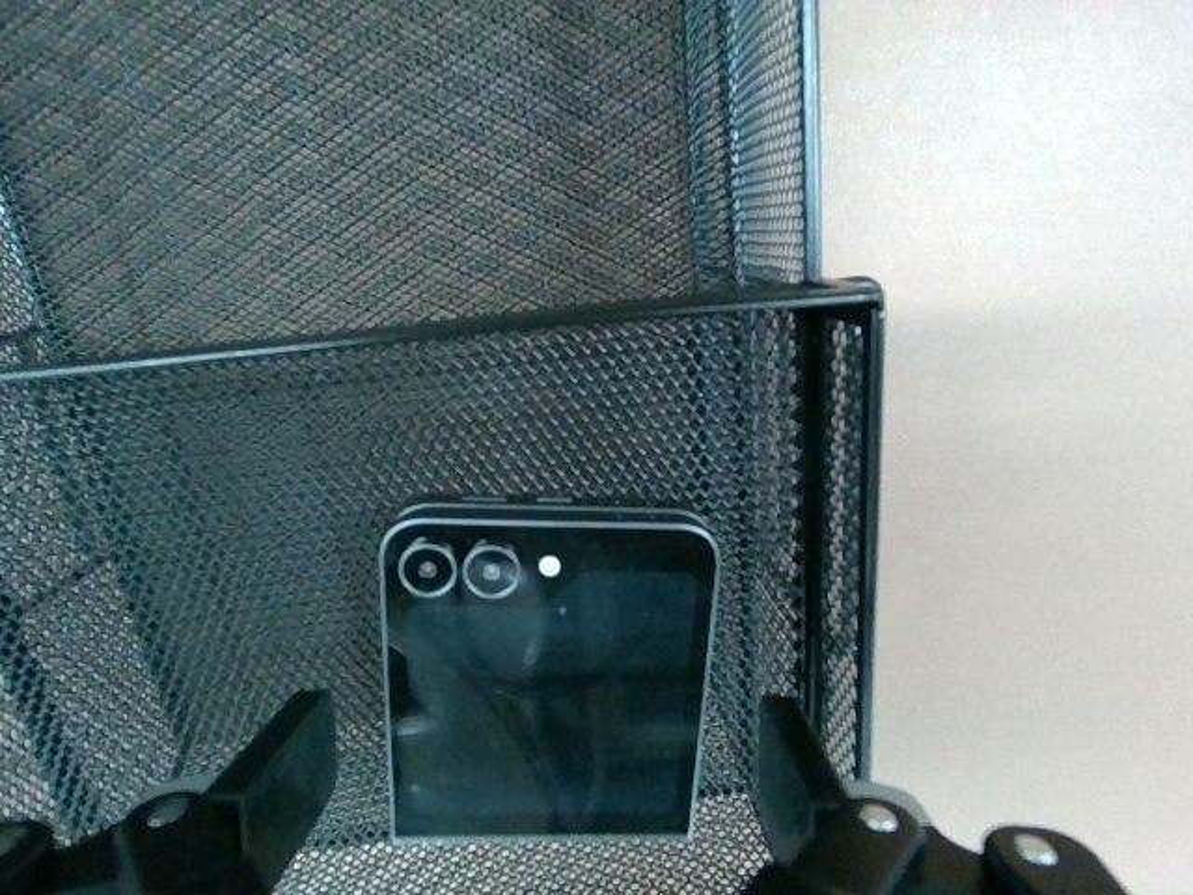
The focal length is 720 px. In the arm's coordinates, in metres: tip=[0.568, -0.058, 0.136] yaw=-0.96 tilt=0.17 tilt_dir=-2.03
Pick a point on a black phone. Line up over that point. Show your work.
Black phone: pixel (548, 625)
Spot straight below the gripper: (553, 713)
Error right in the picture ~ 0.000 m
Error up in the picture ~ 0.024 m
Picture right, in the arm's axes = (cos(yaw), sin(yaw)) = (cos(-0.96), sin(-0.96)) = (0.574, -0.819)
Picture up, in the arm's axes = (-sin(yaw), cos(yaw)) = (0.819, 0.574)
Move = error right * picture right + error up * picture up = 0.000 * (0.574, -0.819) + 0.024 * (0.819, 0.574) = (0.020, 0.014) m
Target = tip + move = (0.568, -0.058) + (0.020, 0.014) = (0.588, -0.044) m
Distance to move = sqrt(0.020**2 + 0.014**2) = 0.024 m
Lined up before moving (within 0.02 m)? 0.024 >= 0.02, so no
